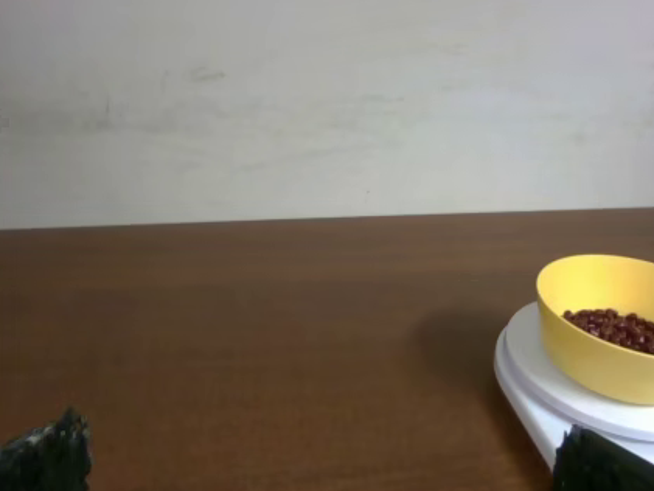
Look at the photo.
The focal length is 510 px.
The bowl near <640, 373> is at a depth of 27.6 cm.
Measured left/right from the fingertips, the bowl near <640, 373> sits 17.2 cm right.
